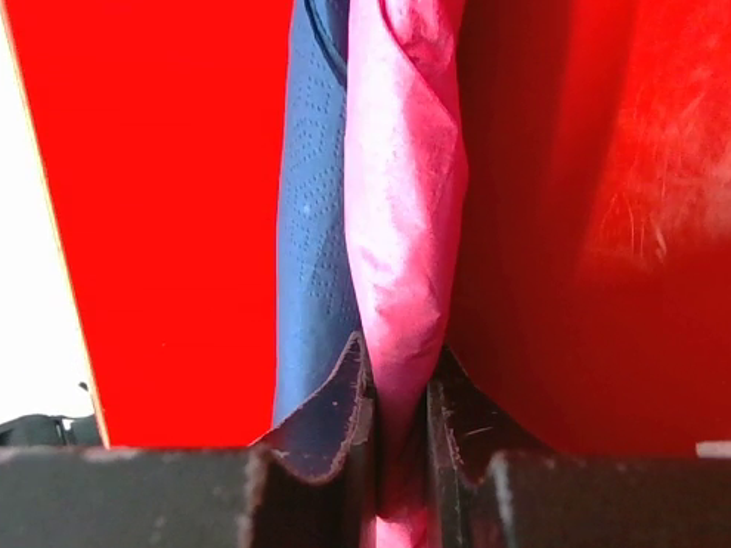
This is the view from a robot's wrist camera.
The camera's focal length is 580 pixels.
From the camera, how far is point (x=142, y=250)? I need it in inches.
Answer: Its depth is about 6.8 inches.
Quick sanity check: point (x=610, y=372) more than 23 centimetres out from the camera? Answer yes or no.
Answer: no
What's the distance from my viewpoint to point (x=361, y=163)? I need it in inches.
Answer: That's 3.7 inches.
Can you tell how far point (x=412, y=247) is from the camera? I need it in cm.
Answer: It's about 9.4 centimetres away.
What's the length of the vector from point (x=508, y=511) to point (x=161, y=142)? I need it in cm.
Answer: It's about 15.2 centimetres.
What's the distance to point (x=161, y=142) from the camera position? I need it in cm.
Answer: It's 16.2 centimetres away.
